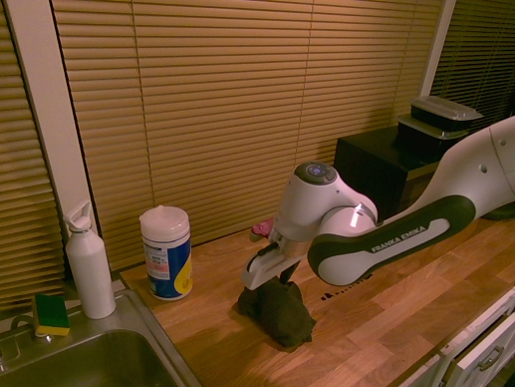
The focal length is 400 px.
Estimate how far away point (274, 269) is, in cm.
79.1
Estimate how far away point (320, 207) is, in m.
0.675
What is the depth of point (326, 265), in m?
0.626
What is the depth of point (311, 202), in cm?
66.4
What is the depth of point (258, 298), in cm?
86.6
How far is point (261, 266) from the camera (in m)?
0.740
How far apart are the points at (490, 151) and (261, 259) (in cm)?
41.1
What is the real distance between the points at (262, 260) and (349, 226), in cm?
18.6
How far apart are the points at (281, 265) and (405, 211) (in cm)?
30.4
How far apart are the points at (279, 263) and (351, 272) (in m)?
0.204
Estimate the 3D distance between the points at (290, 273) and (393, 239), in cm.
36.0
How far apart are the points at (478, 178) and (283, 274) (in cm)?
49.3
